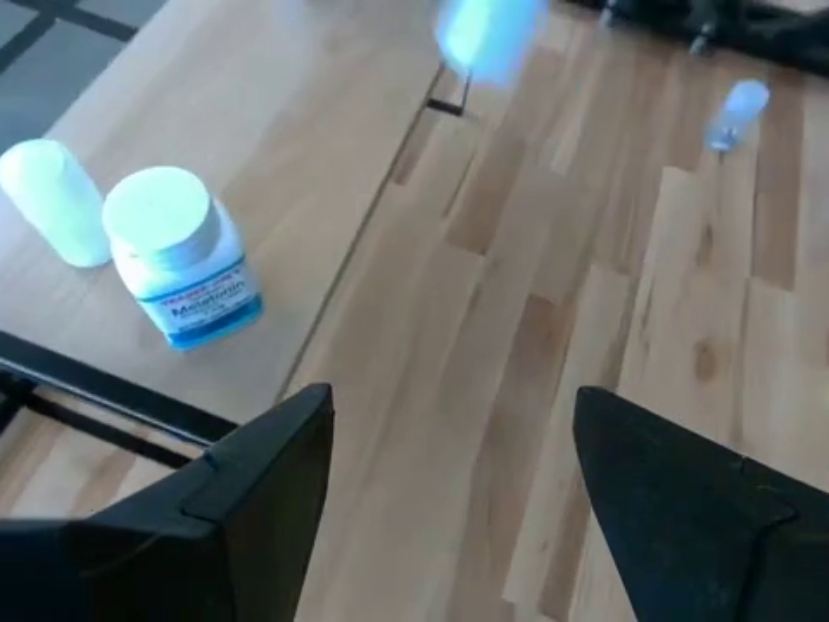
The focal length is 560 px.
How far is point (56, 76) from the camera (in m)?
1.66
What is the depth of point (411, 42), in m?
0.38
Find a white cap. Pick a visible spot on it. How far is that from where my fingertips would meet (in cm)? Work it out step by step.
Where the fingertips would meet: at (467, 414), depth: about 11.0 cm
White cap: at (49, 187), depth: about 24.5 cm
Ahead = object depth - fingertip depth = 24.5 - 11.0 = 13.5 cm
Right of the fingertips: about -17.2 cm
Down from the fingertips: about -7.6 cm
Total distance = sqrt(ahead^2 + right^2 + down^2) = sqrt(13.5^2 + (-17.2)^2 + (-7.6)^2) = 23.1 cm
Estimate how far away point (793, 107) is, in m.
0.60
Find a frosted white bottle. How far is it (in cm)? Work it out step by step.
Position in the image: (187, 275)
Opposite edges: (125, 282), (234, 227)
Span in the image = sqrt((234 - 125)^2 + (282 - 227)^2) = 122 px
Real span: about 4.8 cm
Distance = focal length * real span / span in the image = 560 * 4.8 / 122 = 22.0 cm
